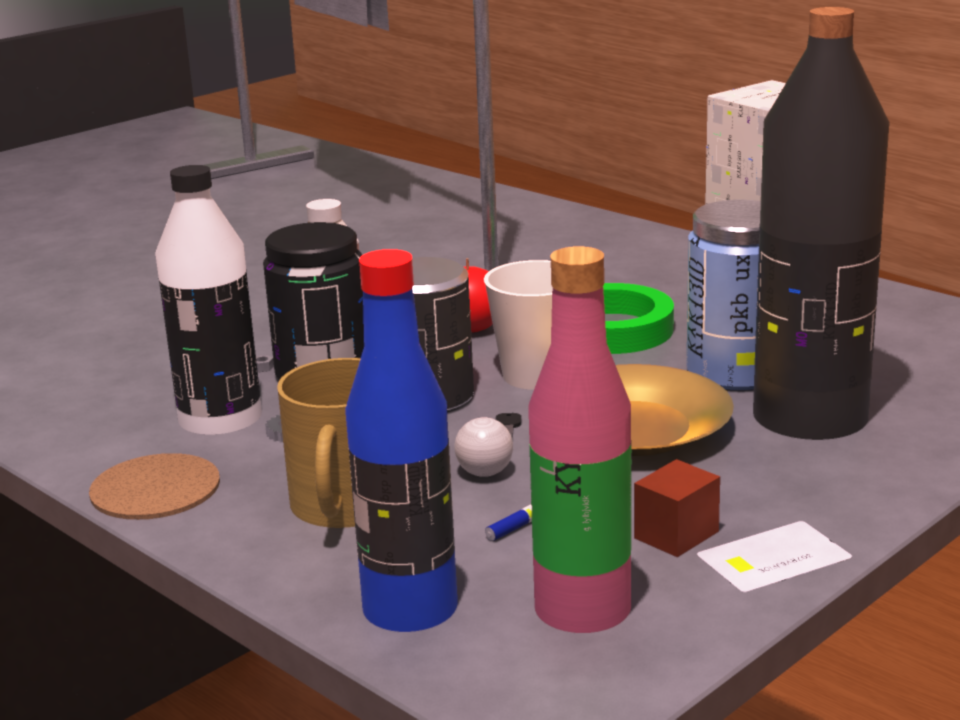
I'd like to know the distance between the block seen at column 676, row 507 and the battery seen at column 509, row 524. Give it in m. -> 0.117
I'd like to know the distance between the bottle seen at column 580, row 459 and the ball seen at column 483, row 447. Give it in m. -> 0.217
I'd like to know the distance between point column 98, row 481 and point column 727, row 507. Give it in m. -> 0.457
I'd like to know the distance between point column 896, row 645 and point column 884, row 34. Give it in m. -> 1.940
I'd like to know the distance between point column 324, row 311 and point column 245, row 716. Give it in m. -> 1.343
